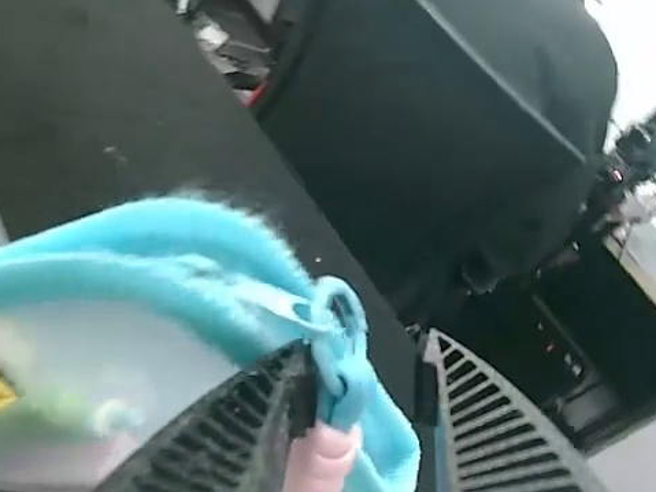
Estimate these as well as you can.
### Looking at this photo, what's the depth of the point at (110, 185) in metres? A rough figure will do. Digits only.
0.44

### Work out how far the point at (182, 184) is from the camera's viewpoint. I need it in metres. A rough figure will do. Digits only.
0.48

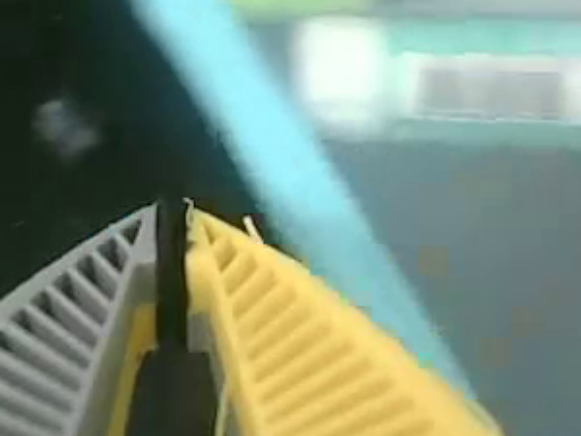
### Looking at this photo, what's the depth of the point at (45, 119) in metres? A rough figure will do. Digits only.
0.17

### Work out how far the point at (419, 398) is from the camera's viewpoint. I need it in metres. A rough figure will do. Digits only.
0.10

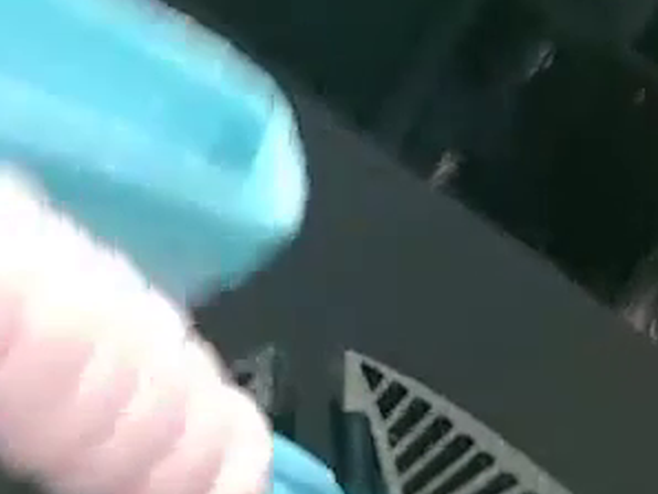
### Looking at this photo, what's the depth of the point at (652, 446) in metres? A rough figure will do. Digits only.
0.40

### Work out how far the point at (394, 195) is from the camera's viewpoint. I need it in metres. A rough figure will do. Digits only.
0.47

